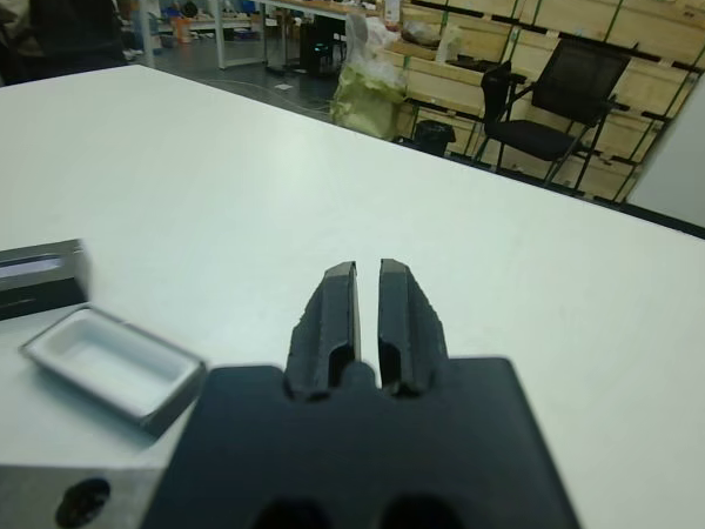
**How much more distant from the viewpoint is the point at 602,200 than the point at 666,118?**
335 mm

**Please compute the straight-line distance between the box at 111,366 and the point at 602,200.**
2858 mm

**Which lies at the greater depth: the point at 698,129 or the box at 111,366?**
the point at 698,129

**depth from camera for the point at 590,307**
342 mm

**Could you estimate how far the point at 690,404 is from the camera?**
259 mm

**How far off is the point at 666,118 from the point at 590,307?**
2496 mm

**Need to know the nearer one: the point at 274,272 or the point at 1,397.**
the point at 1,397

